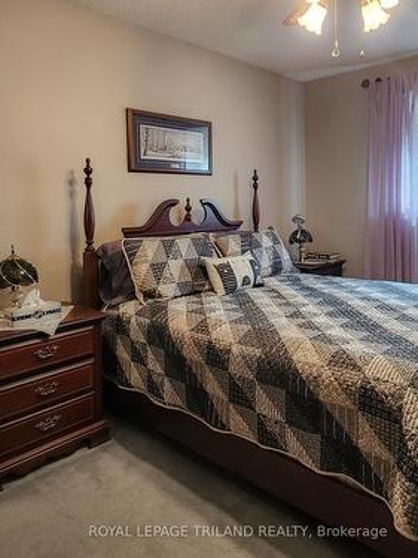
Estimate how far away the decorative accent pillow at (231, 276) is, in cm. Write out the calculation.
Edge pixels: (207, 277), (259, 270)
Actual size ≈ 32.8 cm
Apparent size = √((259 − 207)² + (277 − 270)²) = 52 px
Focal length ≈ 460 px
Distance from the camera = focal length × actual size / apparent size = 460 × 32.8 / 52 = 290.2 cm
